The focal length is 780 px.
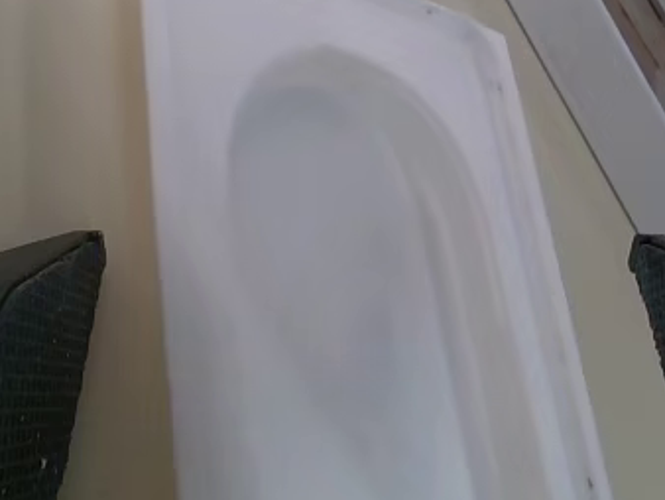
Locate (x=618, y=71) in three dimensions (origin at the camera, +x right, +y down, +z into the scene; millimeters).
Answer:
(77, -48, 207)

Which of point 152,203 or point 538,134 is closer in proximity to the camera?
point 152,203

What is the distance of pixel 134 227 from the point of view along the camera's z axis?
0.354 feet

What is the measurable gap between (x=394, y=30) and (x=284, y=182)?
5.5 cm

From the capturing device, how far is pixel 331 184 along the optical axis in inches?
5.45

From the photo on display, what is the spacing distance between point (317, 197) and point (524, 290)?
0.183 ft

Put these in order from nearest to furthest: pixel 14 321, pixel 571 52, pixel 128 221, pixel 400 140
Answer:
pixel 14 321 < pixel 128 221 < pixel 400 140 < pixel 571 52

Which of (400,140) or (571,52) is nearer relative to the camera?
(400,140)

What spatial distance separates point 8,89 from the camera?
0.103 m

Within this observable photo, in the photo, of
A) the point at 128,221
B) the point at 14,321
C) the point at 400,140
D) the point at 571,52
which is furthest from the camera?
the point at 571,52

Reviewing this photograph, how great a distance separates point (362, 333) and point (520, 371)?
0.042m

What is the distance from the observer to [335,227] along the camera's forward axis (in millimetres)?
136

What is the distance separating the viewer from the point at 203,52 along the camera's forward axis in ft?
0.405

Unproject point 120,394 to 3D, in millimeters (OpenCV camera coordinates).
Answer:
(-27, 18, 98)

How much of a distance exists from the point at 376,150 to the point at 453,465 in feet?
0.195

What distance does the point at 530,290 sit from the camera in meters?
0.167

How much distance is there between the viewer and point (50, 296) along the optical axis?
8.1cm

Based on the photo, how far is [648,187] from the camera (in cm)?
21.6

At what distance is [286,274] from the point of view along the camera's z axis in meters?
0.123

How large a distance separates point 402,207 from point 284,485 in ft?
0.202

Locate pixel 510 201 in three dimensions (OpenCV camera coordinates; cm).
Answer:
(3.9, -1.1, 17.2)

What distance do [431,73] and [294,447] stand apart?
9.0 cm
